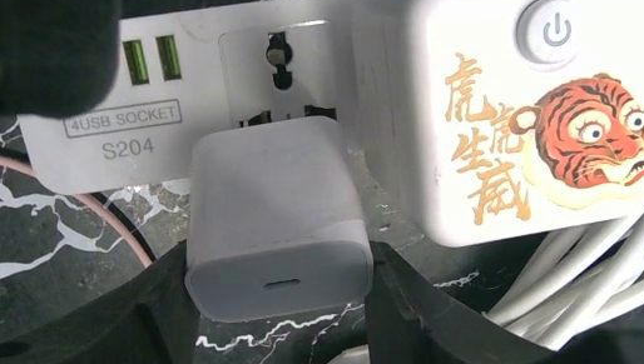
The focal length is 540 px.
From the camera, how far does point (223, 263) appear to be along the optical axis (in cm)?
11.5

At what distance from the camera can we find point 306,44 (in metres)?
0.159

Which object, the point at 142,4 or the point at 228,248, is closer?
the point at 228,248

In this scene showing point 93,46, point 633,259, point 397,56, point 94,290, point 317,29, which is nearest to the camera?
point 93,46

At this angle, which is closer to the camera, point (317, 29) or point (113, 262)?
point (317, 29)

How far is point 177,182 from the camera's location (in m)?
0.197

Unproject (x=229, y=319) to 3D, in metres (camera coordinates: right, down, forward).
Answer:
(-0.022, 0.033, 0.129)

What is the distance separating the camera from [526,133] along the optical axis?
0.110 m

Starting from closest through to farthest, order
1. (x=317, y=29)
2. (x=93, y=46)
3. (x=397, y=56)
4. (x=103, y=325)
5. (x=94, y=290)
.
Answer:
1. (x=93, y=46)
2. (x=103, y=325)
3. (x=397, y=56)
4. (x=317, y=29)
5. (x=94, y=290)

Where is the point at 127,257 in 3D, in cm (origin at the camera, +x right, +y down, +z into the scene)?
(-7.4, 2.8, 20.3)

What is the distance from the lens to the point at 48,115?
0.130ft

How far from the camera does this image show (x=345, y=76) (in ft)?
0.534

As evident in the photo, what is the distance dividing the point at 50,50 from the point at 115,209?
172 millimetres

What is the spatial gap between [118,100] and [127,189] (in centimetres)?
4.9

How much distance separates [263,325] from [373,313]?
112 mm

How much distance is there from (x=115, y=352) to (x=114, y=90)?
0.321 ft

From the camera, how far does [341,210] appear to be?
12.1cm

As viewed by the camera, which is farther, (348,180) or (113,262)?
(113,262)

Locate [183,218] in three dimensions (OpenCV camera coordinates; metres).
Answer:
(-0.052, 0.014, 0.202)

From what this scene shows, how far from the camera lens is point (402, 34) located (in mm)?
107

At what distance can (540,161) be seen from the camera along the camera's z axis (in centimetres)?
11.3

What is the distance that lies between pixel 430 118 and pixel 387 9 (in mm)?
27

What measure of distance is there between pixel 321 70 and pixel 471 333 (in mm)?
101
